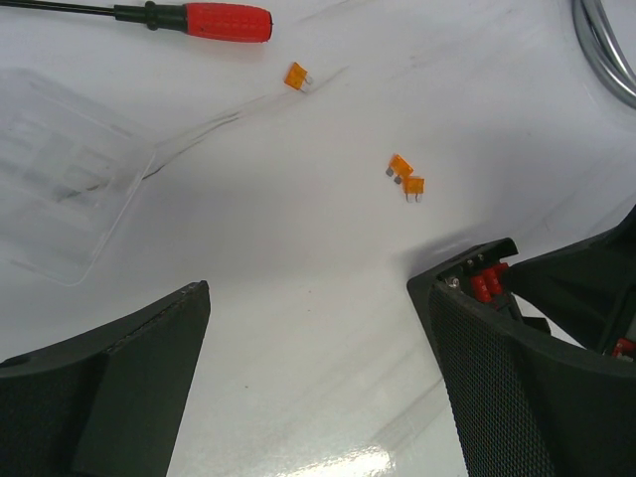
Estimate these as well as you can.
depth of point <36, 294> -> Somewhere near 20.2 cm.
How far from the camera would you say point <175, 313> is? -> 11.8 cm or so.
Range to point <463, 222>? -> Maybe 32.7 cm.
